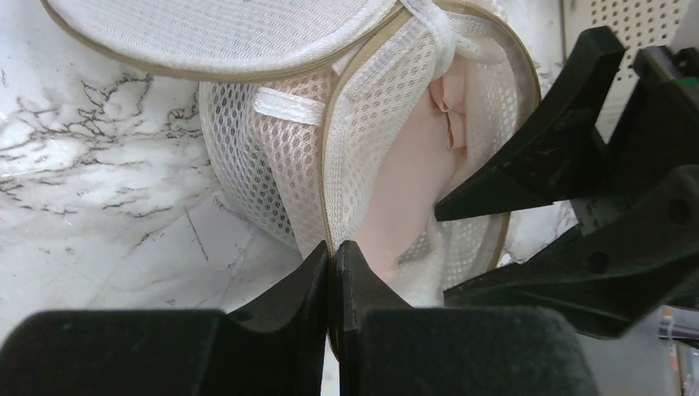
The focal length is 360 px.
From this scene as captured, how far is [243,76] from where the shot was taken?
12.4cm

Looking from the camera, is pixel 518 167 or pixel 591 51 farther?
pixel 518 167

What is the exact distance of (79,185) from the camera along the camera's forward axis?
0.163 m

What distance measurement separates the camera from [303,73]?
129 millimetres

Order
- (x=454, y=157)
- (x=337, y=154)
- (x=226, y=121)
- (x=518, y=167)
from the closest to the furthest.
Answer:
(x=337, y=154), (x=226, y=121), (x=518, y=167), (x=454, y=157)

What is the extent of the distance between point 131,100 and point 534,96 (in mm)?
203

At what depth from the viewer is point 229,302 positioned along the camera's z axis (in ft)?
0.664

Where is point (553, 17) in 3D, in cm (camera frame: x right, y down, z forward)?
(25.0, -23.0, 44.1)

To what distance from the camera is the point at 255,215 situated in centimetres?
18.6

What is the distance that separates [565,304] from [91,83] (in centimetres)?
23.9

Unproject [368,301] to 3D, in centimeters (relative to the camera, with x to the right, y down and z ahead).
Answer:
(0.4, 2.3, 8.2)

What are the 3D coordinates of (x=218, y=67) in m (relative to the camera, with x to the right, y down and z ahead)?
(-0.046, -0.046, 0.121)

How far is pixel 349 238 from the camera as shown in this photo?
0.472 ft

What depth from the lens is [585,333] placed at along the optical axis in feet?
0.549

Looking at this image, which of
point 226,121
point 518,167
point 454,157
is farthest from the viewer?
point 454,157

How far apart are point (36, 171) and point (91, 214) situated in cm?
2.7

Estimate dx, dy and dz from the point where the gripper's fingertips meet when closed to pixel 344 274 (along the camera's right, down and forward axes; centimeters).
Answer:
(0.5, 0.2, -4.6)

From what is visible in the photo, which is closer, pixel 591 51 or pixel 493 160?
pixel 591 51

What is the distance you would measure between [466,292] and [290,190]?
3.95 inches

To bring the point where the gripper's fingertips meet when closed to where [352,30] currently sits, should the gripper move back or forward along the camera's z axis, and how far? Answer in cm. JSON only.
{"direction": "back", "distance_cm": 2.0}

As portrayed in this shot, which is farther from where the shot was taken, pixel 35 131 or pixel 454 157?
pixel 454 157

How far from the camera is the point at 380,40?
5.23 inches

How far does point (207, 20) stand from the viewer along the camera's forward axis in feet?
0.410

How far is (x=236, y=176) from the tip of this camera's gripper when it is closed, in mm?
62

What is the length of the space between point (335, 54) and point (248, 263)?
13.2cm

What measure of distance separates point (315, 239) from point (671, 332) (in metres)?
0.796

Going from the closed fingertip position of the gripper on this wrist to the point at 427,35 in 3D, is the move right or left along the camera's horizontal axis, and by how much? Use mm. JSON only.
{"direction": "right", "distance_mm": 36}
